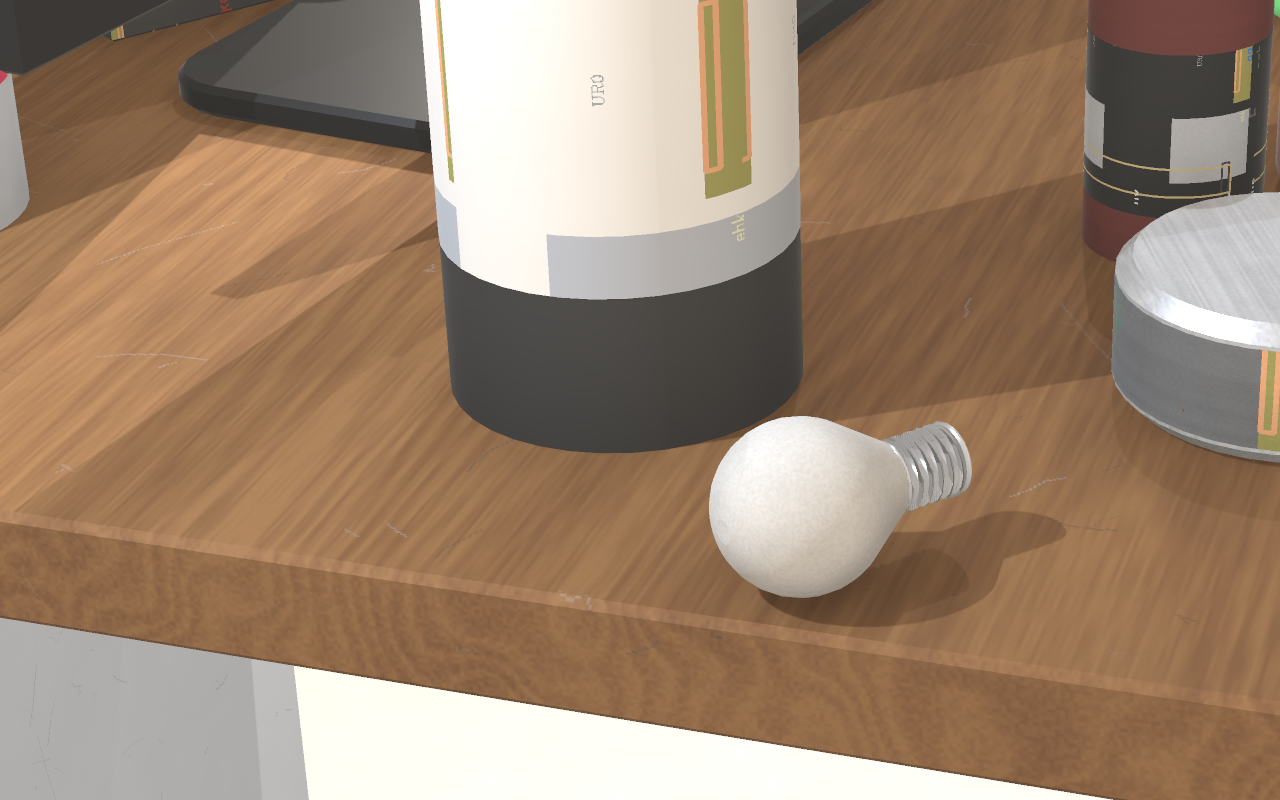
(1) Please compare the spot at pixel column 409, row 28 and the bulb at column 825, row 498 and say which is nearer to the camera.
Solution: The bulb at column 825, row 498 is nearer the lens.
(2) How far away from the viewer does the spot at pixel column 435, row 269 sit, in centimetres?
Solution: 78cm, roughly.
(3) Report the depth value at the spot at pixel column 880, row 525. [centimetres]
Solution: It's about 61cm away.
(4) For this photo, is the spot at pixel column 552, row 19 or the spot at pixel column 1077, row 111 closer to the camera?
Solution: It's the spot at pixel column 552, row 19.
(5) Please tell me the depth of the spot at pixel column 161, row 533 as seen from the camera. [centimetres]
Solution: Somewhere near 66cm.
